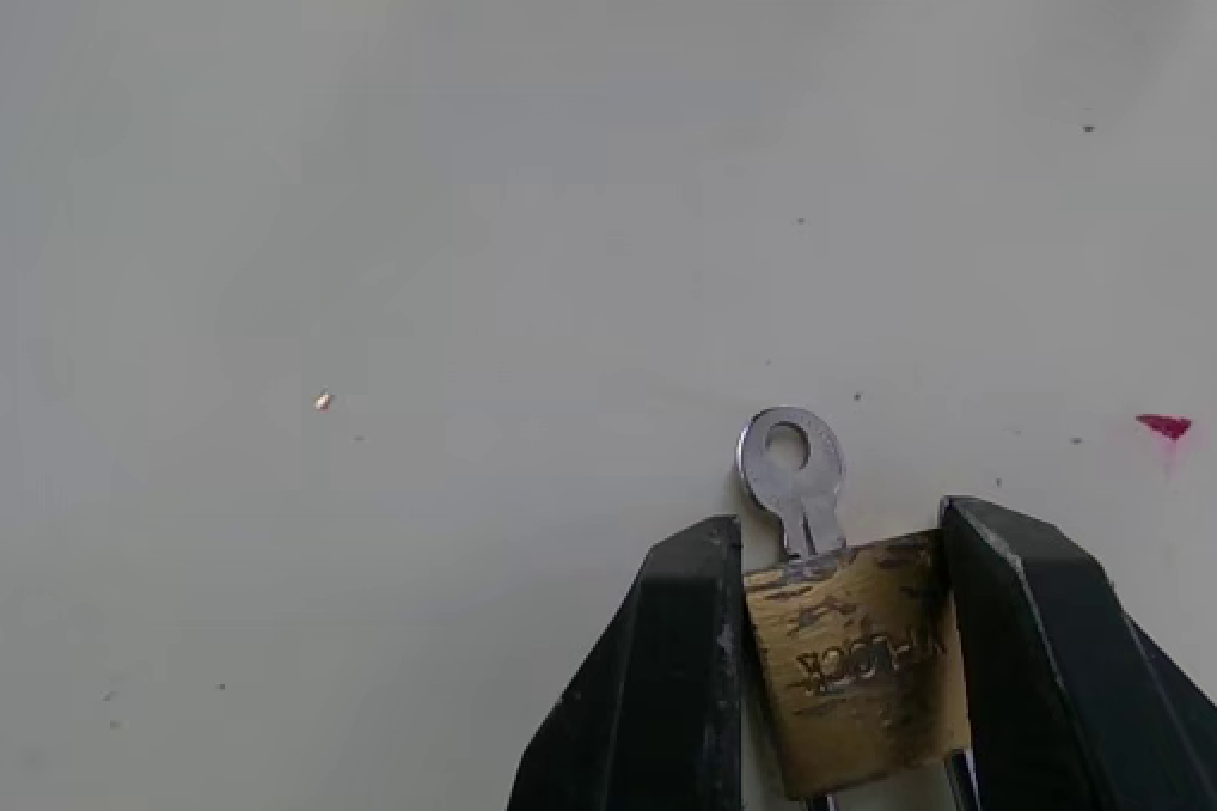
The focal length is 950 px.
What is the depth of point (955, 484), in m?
0.11
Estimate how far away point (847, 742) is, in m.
0.09
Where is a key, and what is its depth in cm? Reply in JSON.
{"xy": [794, 477], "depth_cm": 10.6}
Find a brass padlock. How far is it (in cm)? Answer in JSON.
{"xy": [857, 692], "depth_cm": 9.5}
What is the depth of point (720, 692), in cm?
7.0
